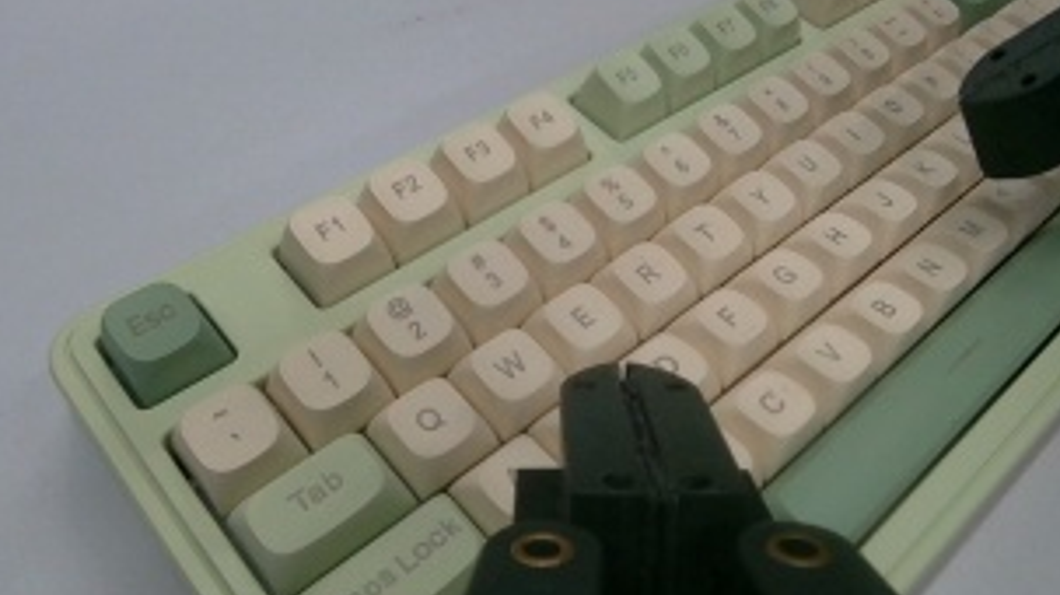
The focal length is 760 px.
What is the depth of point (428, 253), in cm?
16.1
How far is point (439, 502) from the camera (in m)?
0.131
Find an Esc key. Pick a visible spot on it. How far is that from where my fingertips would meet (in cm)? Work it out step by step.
Where the fingertips would meet: pixel (607, 436), depth ≈ 11.4 cm
Esc key: pixel (162, 337), depth ≈ 13.6 cm
Ahead = object depth - fingertip depth = 13.6 - 11.4 = 2.2 cm
Right of the fingertips ≈ -7.8 cm
Down from the fingertips ≈ -1.6 cm
Total distance = sqrt(ahead^2 + right^2 + down^2) = sqrt(2.2^2 + (-7.8)^2 + (-1.6)^2) = 8.3 cm
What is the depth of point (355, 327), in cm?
15.1
